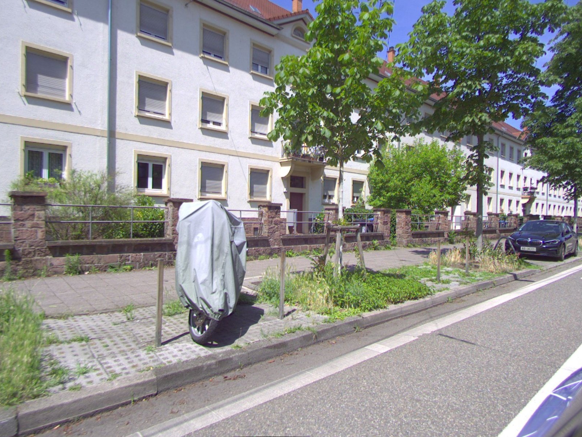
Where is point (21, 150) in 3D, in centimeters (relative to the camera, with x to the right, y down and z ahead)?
(-869, -210, 1116)

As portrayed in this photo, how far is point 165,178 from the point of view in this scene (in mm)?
14534

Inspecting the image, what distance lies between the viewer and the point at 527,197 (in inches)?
1793

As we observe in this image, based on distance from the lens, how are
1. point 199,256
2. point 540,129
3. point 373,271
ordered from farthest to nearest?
point 540,129, point 373,271, point 199,256

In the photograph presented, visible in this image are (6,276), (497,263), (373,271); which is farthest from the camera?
(497,263)

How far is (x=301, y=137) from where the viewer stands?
5.78 m

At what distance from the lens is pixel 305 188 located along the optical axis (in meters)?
20.0

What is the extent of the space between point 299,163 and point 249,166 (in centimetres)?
331

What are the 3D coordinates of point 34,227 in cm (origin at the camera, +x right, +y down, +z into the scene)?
(-491, 16, 664)

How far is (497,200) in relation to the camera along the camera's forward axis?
39.6 meters

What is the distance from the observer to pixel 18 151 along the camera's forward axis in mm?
11123

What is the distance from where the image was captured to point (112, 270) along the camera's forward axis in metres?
7.44

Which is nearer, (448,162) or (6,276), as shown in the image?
(6,276)

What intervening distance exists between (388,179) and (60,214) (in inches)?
737

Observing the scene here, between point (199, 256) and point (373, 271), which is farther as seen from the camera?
point (373, 271)

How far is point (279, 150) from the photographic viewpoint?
1863 centimetres

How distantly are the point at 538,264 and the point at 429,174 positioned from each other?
12084 millimetres

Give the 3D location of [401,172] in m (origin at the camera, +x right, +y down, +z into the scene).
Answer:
(6.40, -2.60, 21.46)

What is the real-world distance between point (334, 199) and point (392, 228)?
20.1ft

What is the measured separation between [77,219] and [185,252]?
542 centimetres

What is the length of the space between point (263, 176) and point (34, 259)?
40.8ft

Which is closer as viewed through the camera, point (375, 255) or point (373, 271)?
point (373, 271)

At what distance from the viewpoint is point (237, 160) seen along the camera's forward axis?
16.9 metres
